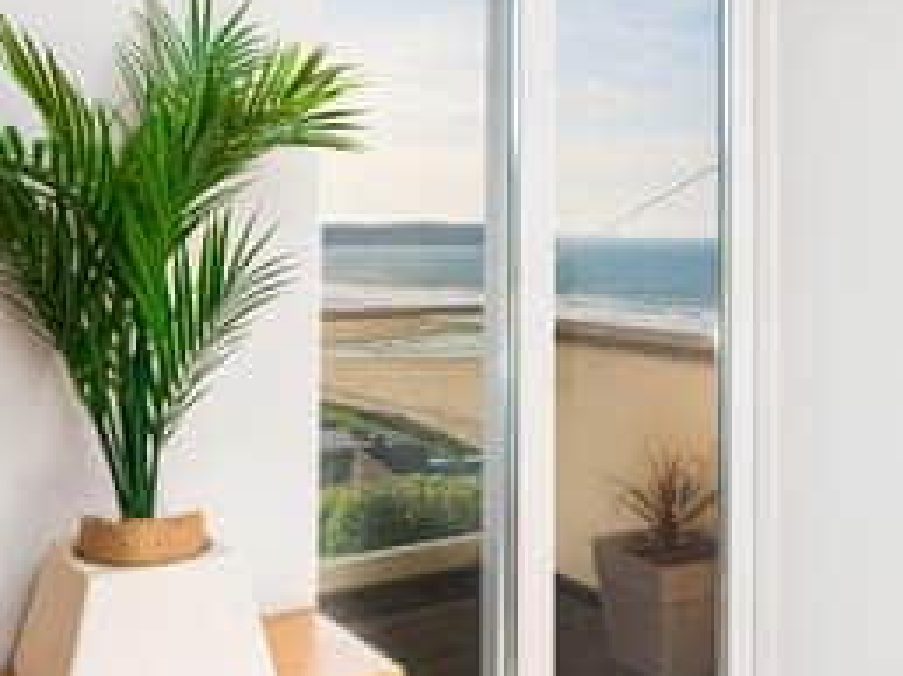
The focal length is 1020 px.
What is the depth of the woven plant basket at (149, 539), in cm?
103.8
